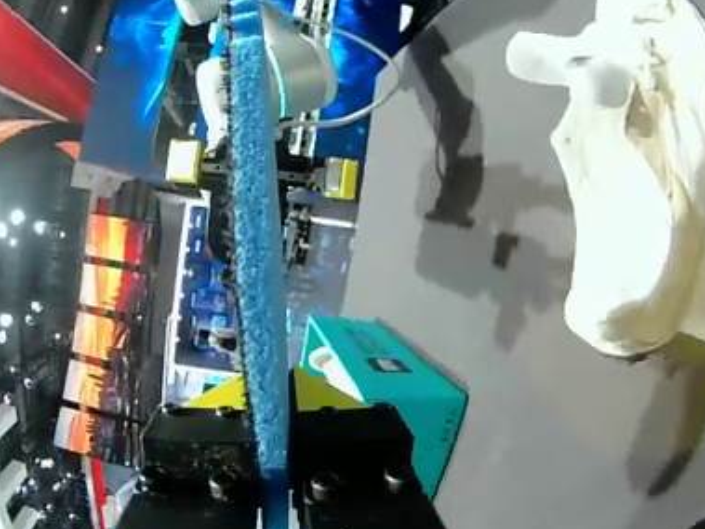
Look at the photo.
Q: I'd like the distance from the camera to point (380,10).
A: I'd estimate 228.6 cm.
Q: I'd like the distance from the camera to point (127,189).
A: I'd estimate 509.1 cm.
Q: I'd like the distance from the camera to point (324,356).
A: I'd estimate 67.9 cm.
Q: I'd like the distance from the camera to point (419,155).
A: I'd estimate 69.5 cm.
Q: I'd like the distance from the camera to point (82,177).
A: I'd estimate 464.7 cm.
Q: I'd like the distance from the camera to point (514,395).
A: I'd estimate 37.8 cm.
